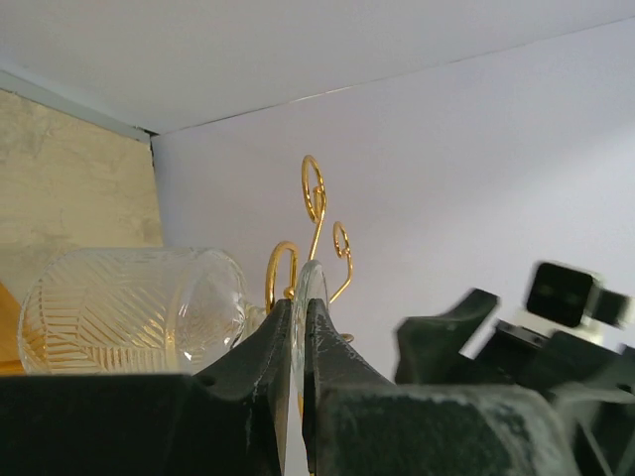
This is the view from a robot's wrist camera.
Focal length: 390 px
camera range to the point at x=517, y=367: 237 mm
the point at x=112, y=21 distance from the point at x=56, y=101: 169 mm
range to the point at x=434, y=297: 626 mm
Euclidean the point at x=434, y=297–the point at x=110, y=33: 559 mm
